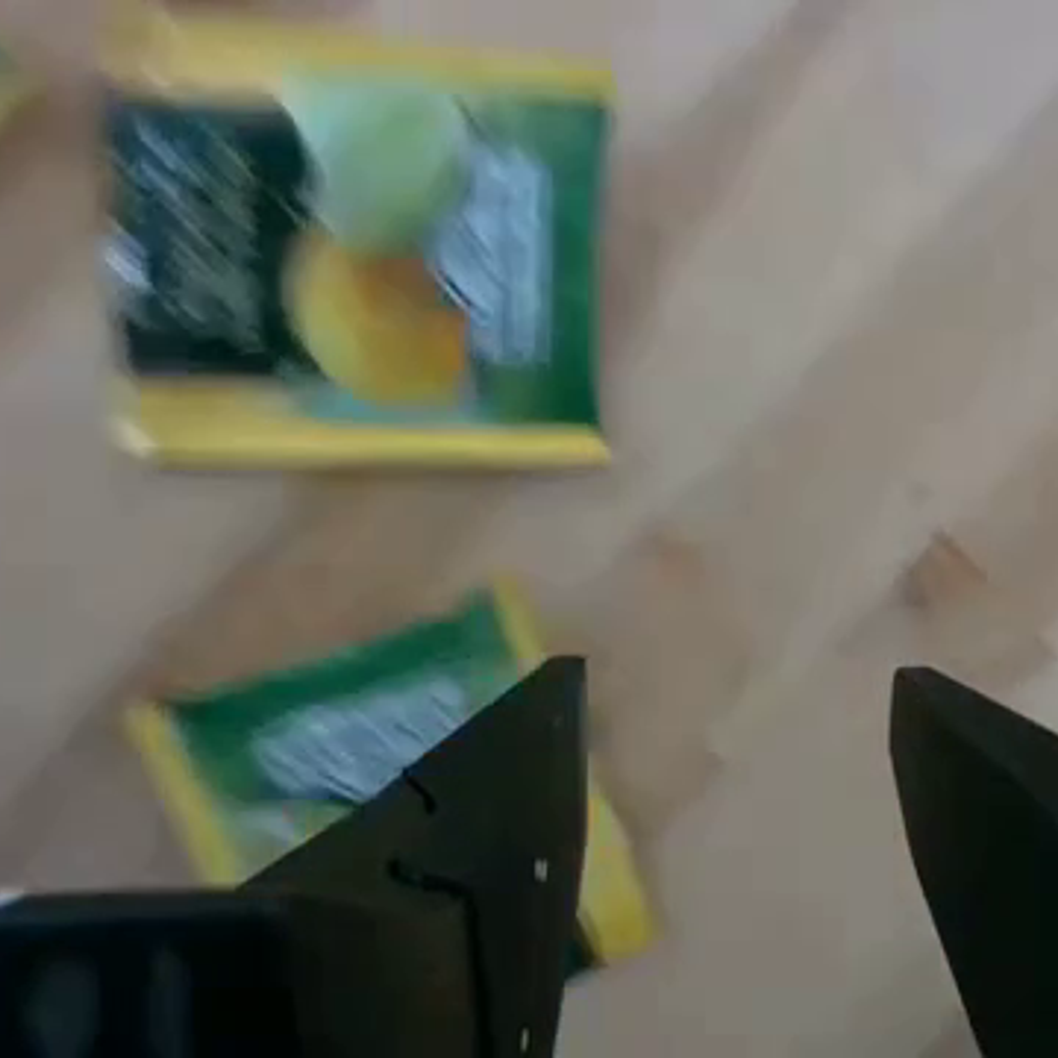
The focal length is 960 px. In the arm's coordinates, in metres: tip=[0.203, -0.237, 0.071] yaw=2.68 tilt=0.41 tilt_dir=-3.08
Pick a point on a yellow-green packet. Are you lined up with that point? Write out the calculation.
Yellow-green packet: at (360, 271)
Going straight down, the gripper lands at: (579, 583)
Error right in the image: about -0.038 m
Error up in the image: about 0.056 m
Image right, in the arm's axes = (cos(yaw), sin(yaw)) = (cos(2.68), sin(2.68)) = (-0.895, 0.445)
Image up, in the arm's axes = (-sin(yaw), cos(yaw)) = (-0.445, -0.895)
Move = error right * image right + error up * image up = -0.038 * (-0.895, 0.445) + 0.056 * (-0.445, -0.895) = (0.009, -0.067) m
New position = tip + move = (0.203, -0.237) + (0.009, -0.067) = (0.212, -0.304) m
Distance to move = sqrt(0.009^2 + (-0.067)^2) = 0.068 m
Lined up (within 0.02 m)? 0.068 >= 0.02, so no
